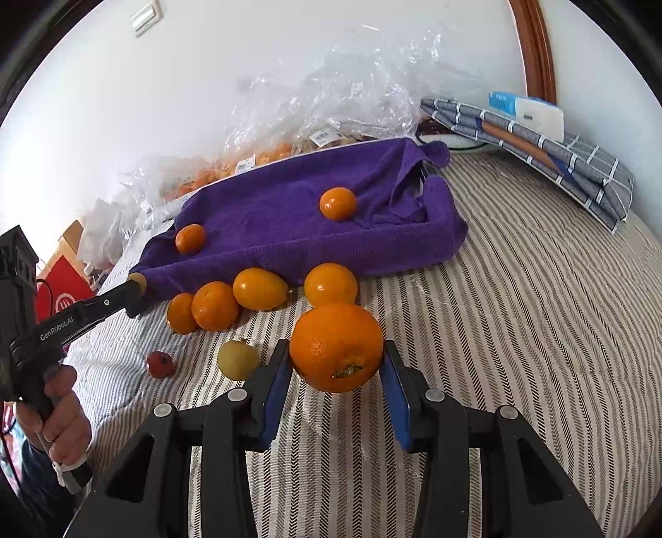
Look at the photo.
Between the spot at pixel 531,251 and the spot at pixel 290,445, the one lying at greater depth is the spot at pixel 531,251.
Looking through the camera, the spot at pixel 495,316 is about 0.13 m away.
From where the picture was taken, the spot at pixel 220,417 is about 0.06 m away.
